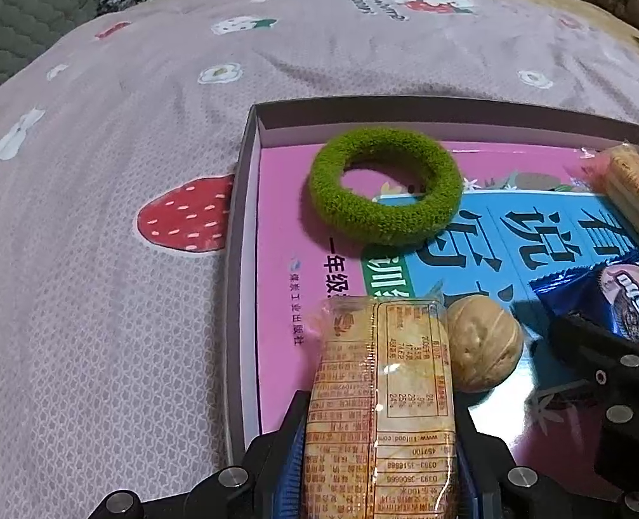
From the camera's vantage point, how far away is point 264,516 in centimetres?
6.6

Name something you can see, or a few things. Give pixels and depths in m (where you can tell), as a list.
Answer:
- shallow box (244, 222): 0.167 m
- walnut (484, 342): 0.117 m
- yellow cracker packet (382, 425): 0.092 m
- green ring (386, 184)
- pink strawberry sheet (72, 184): 0.218 m

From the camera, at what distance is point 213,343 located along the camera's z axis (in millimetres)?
149

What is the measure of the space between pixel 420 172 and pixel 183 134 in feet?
0.506

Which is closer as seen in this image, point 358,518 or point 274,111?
point 358,518

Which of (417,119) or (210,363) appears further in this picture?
(417,119)

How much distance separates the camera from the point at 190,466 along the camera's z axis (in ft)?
0.385

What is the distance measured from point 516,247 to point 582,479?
0.370ft

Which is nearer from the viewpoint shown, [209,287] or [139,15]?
[209,287]

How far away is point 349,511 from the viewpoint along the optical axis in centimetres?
7.9

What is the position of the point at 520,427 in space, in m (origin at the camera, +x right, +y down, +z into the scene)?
(0.072, 0.061, 0.120)

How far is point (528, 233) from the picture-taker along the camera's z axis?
180 millimetres

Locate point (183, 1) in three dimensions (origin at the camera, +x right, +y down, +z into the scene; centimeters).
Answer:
(-24.4, -43.2, 52.6)

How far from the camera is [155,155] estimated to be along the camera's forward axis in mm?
228

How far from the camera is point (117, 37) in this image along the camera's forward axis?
0.411 metres

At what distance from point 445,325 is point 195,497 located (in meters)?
0.091

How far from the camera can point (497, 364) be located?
116 mm

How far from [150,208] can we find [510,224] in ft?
0.626
